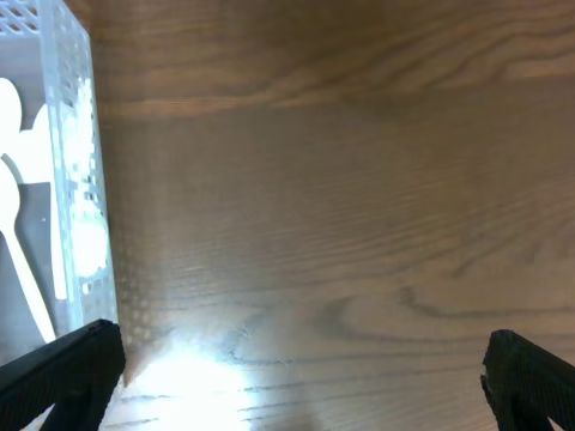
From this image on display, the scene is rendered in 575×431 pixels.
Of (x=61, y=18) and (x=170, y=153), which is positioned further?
(x=170, y=153)

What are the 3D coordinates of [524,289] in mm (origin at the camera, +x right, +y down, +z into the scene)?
(228, 71, 364)

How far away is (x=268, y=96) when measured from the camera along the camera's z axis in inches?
13.81

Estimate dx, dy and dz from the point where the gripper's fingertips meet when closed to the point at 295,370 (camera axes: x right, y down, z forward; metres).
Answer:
(0.004, 0.106, 0.258)

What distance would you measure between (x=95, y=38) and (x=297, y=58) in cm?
17.8

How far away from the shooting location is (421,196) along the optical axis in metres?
0.358

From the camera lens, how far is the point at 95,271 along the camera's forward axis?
29.9 centimetres

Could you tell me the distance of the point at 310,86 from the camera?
0.353 m

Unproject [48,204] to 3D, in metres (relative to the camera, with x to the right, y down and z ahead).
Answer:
(-0.203, -0.010, 0.336)

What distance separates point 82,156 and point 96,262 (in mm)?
82

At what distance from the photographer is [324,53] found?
353 mm

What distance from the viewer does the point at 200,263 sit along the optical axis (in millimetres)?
348

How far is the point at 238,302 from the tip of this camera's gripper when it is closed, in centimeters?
26.2

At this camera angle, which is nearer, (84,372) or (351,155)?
(84,372)

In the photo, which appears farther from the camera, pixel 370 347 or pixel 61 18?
pixel 370 347

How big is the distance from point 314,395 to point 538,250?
0.833 ft

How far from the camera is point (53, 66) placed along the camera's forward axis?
0.255m

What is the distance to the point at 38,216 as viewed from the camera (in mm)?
336

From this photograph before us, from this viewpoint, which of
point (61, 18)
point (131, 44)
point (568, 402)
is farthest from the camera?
point (131, 44)

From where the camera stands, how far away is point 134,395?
345mm

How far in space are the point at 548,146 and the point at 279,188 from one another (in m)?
0.263

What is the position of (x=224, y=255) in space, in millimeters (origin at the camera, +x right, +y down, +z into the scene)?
(-56, 36, 349)

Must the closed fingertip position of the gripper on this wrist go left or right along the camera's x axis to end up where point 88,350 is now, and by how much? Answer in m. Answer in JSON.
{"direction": "left", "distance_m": 0.046}

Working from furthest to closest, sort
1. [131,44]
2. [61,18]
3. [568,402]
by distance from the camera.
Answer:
[131,44]
[61,18]
[568,402]

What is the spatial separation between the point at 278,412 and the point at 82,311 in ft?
0.640

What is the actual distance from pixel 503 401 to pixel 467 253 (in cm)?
30.0

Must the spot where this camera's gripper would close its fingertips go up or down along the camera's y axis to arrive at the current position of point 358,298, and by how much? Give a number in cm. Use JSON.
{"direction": "down", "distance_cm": 4.2}
